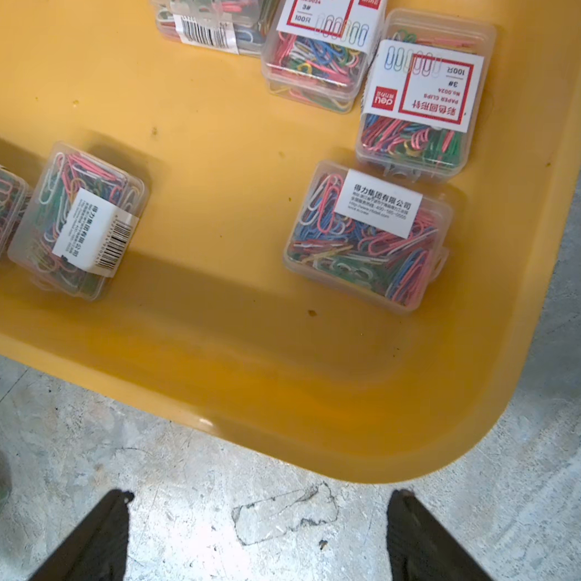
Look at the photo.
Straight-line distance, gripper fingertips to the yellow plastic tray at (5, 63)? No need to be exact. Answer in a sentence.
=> The gap from the gripper tips to the yellow plastic tray at (5, 63) is around 29 centimetres.
